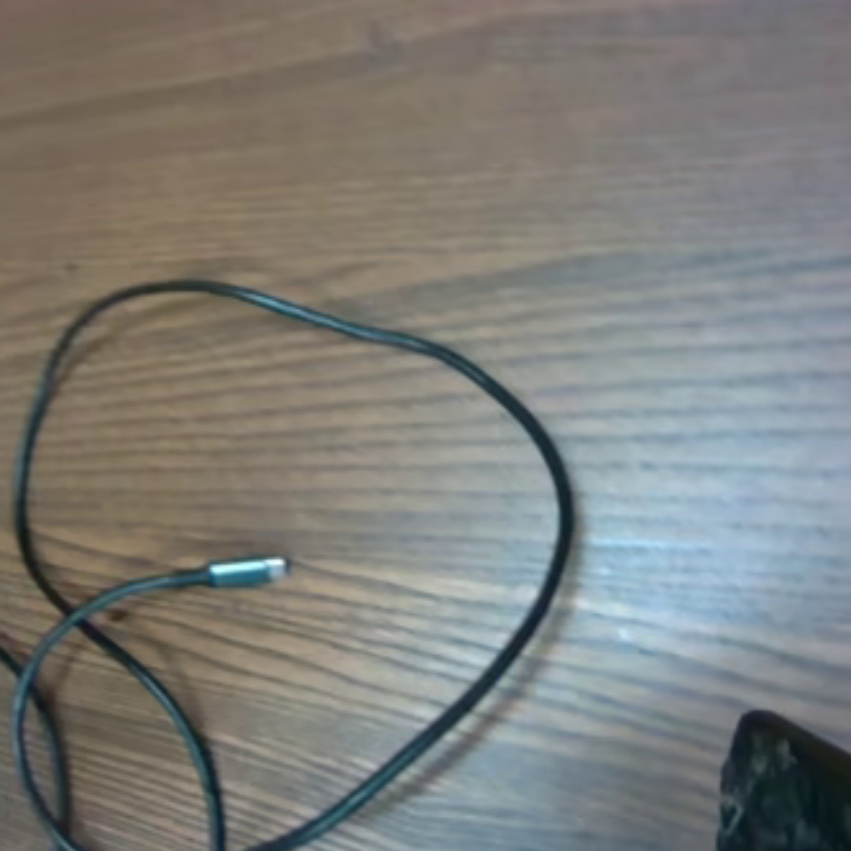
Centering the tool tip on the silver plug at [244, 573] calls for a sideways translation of 0.03 meters left.
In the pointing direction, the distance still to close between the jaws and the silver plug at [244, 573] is 0.20 meters.
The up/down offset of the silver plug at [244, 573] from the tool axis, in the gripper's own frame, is 0.10 meters down.
